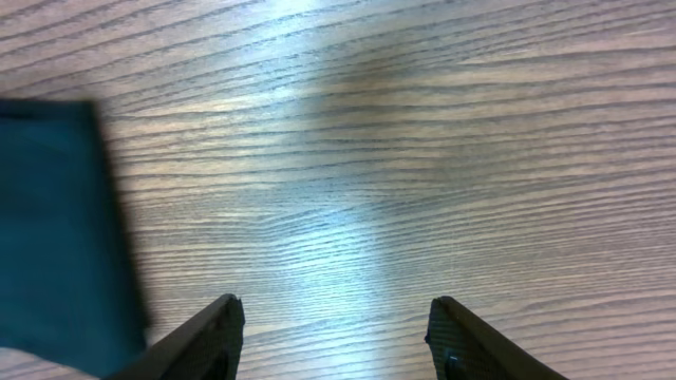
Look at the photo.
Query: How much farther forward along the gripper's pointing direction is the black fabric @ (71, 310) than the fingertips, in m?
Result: About 0.116 m.
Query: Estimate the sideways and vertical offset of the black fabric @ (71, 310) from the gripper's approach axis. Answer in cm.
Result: Shift 19.4 cm left and 11.4 cm down.
